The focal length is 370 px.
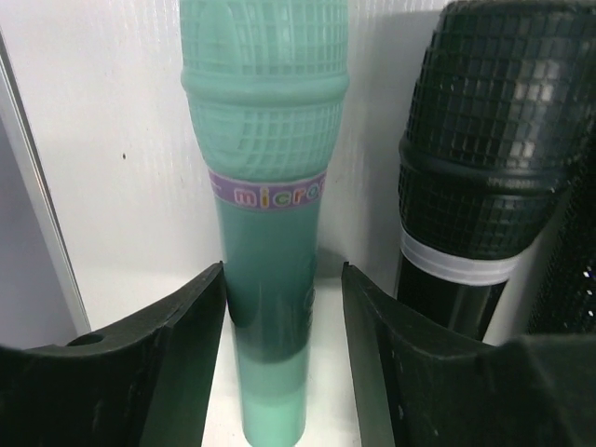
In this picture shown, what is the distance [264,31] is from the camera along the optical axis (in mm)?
80

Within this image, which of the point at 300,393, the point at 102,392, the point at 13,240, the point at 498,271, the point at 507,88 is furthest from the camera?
the point at 13,240

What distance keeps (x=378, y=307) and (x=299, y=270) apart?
0.03 m

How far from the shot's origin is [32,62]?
13.7 cm

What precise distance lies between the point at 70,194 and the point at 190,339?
0.11 metres

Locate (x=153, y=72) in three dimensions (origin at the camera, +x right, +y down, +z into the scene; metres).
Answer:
(-0.054, -0.057, 0.132)

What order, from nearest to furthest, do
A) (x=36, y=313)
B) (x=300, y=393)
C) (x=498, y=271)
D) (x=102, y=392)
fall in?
(x=102, y=392), (x=498, y=271), (x=300, y=393), (x=36, y=313)

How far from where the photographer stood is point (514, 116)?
0.271ft

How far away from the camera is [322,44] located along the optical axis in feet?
0.28

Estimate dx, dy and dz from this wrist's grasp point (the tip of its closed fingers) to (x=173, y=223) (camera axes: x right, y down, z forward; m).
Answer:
(-0.049, -0.021, 0.011)

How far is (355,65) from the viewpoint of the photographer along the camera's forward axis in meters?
0.12

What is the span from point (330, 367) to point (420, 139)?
132 millimetres

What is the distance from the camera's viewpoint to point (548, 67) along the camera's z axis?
0.258 ft

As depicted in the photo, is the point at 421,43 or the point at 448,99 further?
the point at 421,43

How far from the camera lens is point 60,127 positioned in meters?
0.15

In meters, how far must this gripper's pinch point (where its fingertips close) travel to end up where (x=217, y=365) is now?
0.08

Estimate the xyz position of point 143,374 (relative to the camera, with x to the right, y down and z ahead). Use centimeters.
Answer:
(-3.0, 2.8, 6.9)

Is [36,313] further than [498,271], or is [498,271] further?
[36,313]

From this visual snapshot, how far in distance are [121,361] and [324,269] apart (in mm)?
106

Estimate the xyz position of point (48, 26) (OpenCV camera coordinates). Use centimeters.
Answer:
(-9.1, -7.2, 13.0)

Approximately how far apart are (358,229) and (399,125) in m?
0.04

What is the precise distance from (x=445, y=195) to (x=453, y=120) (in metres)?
0.02

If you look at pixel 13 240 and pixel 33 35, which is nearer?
pixel 33 35

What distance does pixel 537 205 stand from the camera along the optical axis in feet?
0.30

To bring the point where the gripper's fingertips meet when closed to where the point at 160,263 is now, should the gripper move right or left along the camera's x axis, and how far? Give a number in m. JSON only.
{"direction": "left", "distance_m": 0.060}

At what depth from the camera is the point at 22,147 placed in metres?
0.16

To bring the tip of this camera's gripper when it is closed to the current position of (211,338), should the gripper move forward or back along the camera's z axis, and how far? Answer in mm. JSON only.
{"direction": "back", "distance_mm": 29}
